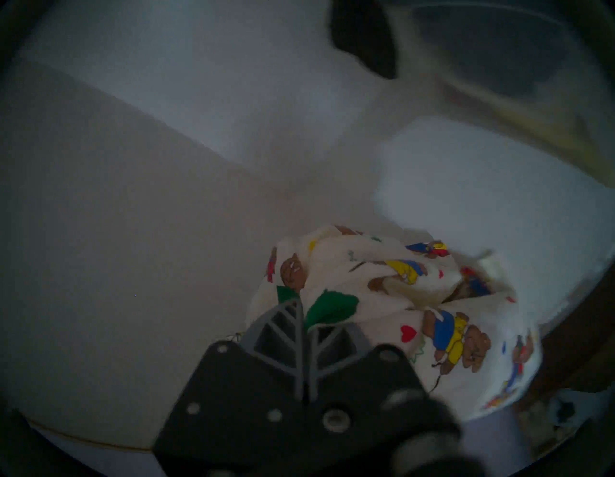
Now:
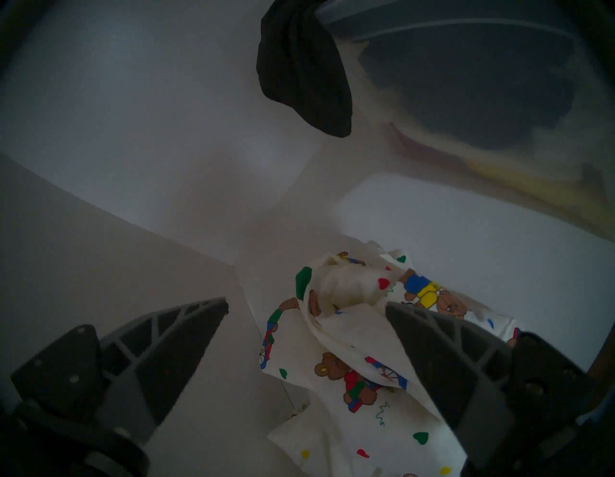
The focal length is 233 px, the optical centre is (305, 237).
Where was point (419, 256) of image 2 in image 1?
[449, 183]
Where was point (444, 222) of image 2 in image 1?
[473, 157]
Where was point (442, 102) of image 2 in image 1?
[471, 57]
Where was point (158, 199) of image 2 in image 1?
[238, 134]
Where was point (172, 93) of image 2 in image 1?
[252, 45]
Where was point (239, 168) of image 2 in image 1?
[304, 109]
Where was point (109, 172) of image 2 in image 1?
[201, 110]
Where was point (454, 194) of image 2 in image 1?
[485, 134]
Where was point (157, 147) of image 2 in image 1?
[239, 90]
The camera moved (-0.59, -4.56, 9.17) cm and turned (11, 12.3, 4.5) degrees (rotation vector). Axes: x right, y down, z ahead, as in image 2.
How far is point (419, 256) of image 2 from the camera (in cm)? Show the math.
In image 1: (449, 183)
Lens distortion: too large to triangulate
Estimated depth ≈ 25.9 cm
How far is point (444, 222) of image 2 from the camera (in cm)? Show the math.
In image 1: (473, 157)
Lens distortion: too large to triangulate
Estimated depth ≈ 25.3 cm
